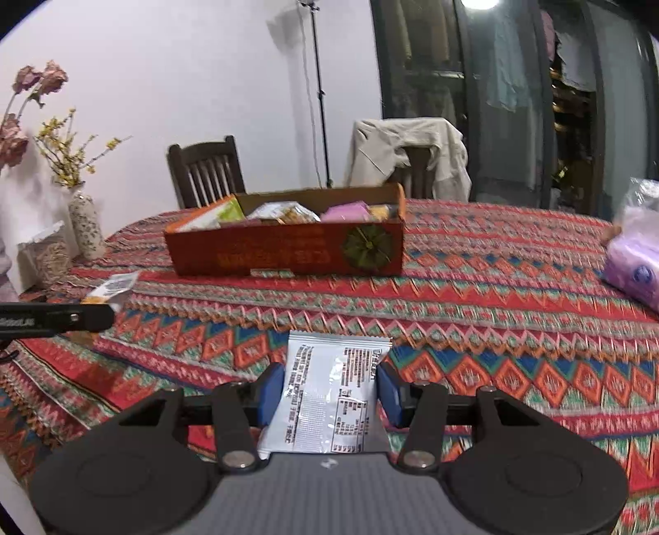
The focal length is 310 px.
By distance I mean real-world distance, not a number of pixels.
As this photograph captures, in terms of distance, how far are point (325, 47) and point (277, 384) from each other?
2092 millimetres

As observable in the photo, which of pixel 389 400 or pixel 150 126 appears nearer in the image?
pixel 389 400

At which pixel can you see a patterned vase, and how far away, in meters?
(86, 226), 0.521 meters

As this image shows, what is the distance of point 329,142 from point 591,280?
1.800 m

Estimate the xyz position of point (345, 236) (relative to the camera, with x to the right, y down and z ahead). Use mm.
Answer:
(16, -67, 332)

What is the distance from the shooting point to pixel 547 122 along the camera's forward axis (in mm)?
1375

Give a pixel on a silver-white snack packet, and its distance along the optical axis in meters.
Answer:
(330, 395), 0.122 meters

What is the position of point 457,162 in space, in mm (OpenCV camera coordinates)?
(526, -556, 1103)

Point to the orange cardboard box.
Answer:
[288, 251]

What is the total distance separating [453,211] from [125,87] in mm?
1021

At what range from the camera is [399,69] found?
174.9 centimetres

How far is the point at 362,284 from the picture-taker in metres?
0.338

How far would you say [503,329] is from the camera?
9.56 inches

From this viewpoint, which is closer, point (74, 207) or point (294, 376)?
point (294, 376)

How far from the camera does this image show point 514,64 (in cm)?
153.6

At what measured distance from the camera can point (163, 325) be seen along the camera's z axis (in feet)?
0.981

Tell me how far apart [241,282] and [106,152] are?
0.730 m

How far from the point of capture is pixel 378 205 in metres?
0.515

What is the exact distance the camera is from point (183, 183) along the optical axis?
935mm
